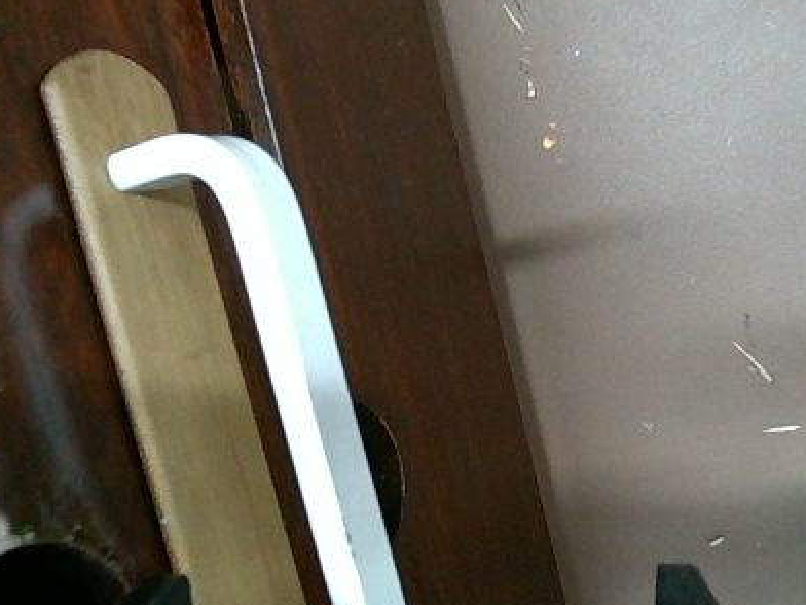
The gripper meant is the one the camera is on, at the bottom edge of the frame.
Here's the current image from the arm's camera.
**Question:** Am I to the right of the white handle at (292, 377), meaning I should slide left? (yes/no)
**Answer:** yes

